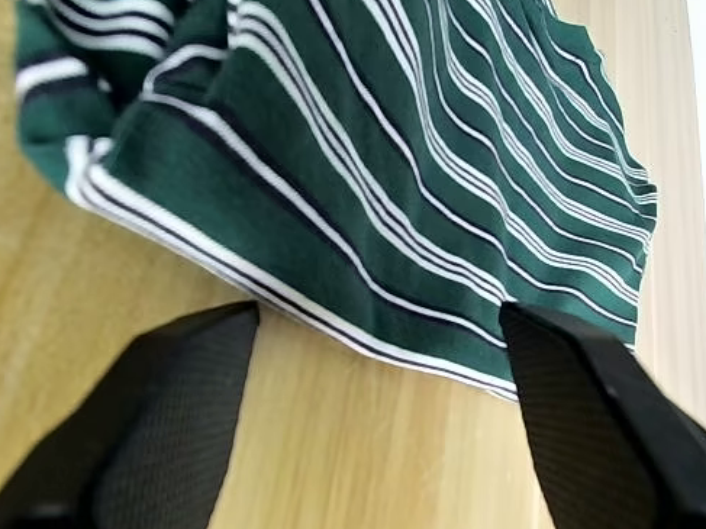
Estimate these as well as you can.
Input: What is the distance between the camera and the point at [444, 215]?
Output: 16.1 cm or so.
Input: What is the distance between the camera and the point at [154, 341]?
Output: 7.0 cm or so.
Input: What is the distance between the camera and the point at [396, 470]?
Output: 14.3 cm or so.
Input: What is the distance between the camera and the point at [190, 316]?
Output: 8.0 cm or so.
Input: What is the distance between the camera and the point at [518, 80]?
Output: 23.2 cm or so.
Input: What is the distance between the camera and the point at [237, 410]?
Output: 8.5 cm or so.
